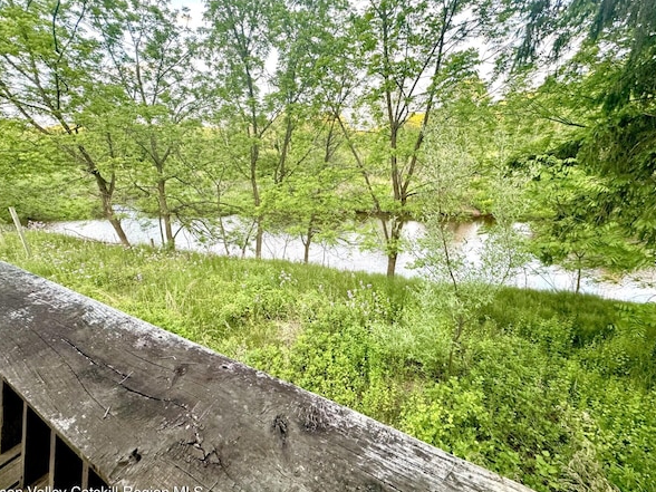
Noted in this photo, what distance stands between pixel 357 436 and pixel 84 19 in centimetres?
857

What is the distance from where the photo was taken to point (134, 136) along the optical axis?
594cm

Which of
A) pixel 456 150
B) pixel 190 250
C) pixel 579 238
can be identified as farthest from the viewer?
pixel 190 250

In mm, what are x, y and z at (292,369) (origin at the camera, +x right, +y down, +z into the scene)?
(-337, 1182, 2494)

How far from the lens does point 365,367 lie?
8.57 feet

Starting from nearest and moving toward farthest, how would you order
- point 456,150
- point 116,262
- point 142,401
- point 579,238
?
point 142,401 → point 456,150 → point 579,238 → point 116,262

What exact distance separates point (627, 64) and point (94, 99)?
7922 millimetres

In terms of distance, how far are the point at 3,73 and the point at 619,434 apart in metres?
10.2

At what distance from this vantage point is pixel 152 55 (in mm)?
6117

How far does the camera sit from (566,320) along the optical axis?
10.4ft

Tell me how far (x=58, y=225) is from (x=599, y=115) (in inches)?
741

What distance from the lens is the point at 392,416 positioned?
6.99 feet

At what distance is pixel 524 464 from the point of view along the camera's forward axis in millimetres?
1737

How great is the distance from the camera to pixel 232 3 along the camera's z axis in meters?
6.24

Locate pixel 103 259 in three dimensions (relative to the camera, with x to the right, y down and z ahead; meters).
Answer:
(-4.41, 0.27, 5.14)

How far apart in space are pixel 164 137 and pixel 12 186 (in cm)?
414

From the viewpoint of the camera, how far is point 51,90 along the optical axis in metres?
5.28

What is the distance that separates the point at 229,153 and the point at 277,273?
4106 millimetres

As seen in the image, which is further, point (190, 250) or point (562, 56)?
point (190, 250)

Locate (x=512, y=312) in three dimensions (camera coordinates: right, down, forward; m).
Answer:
(2.38, 0.87, 3.41)

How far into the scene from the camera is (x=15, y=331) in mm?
944

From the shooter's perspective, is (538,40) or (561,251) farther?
(561,251)

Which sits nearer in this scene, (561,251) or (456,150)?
(456,150)
